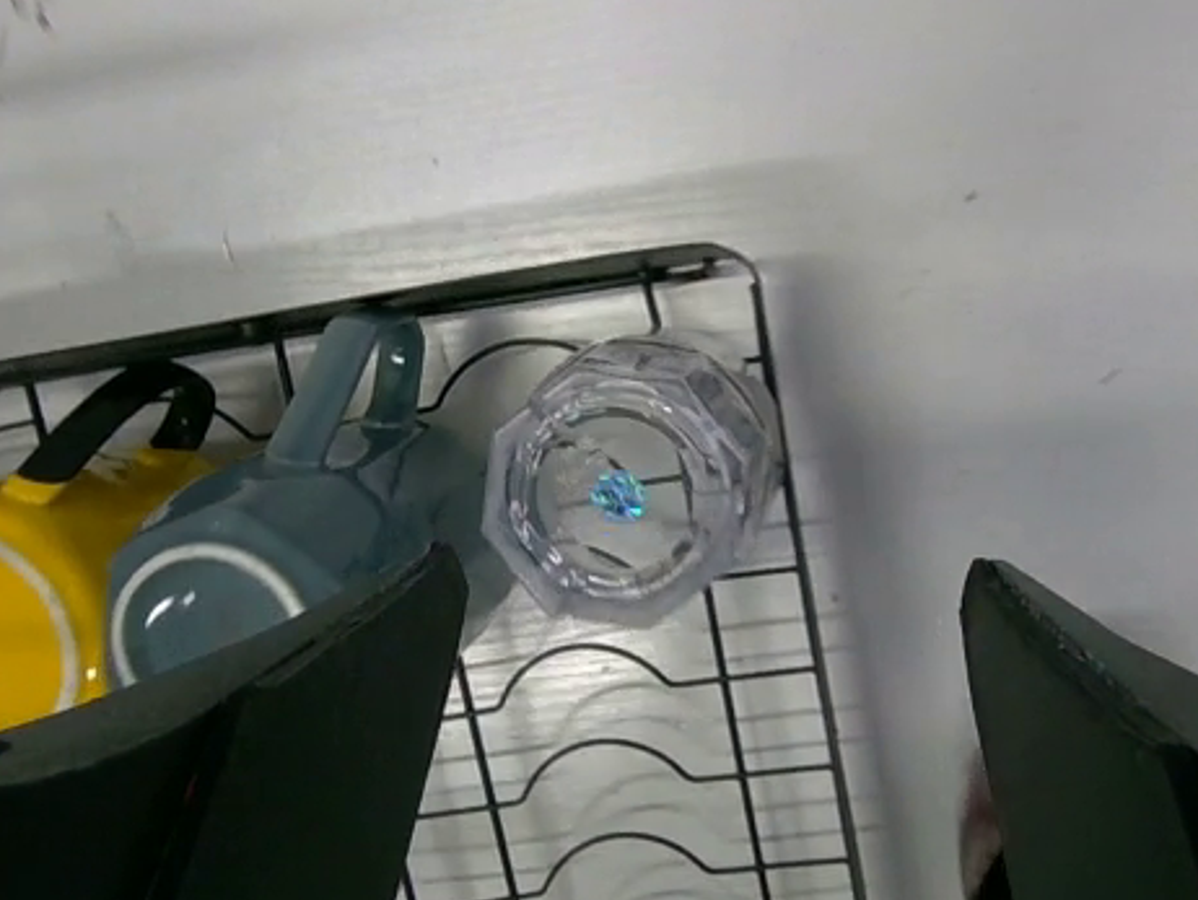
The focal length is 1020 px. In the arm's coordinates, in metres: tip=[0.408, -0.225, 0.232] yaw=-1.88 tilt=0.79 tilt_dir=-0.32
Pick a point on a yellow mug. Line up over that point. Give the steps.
Yellow mug: pixel (19, 551)
Spot straight below the gripper: (727, 490)
Gap right in the image ≈ -0.182 m
Gap up in the image ≈ -0.018 m
Image right, in the arm's axes = (cos(yaw), sin(yaw)) = (cos(-1.88), sin(-1.88)) = (-0.304, -0.953)
Image up, in the arm's axes = (-sin(yaw), cos(yaw)) = (0.953, -0.304)
Move = gap right × image right + gap up × image up = -0.182 × (-0.304, -0.953) + (-0.018) × (0.953, -0.304) = (0.038, 0.179) m
Target = tip + move = (0.408, -0.225) + (0.038, 0.179) = (0.446, -0.046) m
Distance to move = √(0.038² + 0.179²) = 0.183 m
Lined up before the move (within 0.02 m)? 0.183 ≥ 0.02, so no
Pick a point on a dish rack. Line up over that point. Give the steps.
Dish rack: pixel (636, 875)
Spot straight below the gripper: (727, 490)
Gap right in the image ≈ -0.037 m
Gap up in the image ≈ -0.162 m
Image right, in the arm's axes = (cos(yaw), sin(yaw)) = (cos(-1.88), sin(-1.88)) = (-0.304, -0.953)
Image up, in the arm's axes = (-sin(yaw), cos(yaw)) = (0.953, -0.304)
Move = gap right × image right + gap up × image up = -0.037 × (-0.304, -0.953) + (-0.162) × (0.953, -0.304) = (-0.143, 0.085) m
Target = tip + move = (0.408, -0.225) + (-0.143, 0.085) = (0.265, -0.140) m
Distance to move = √((-0.143)² + 0.085²) = 0.166 m
Lined up before the move (within 0.02 m)? 0.166 ≥ 0.02, so no
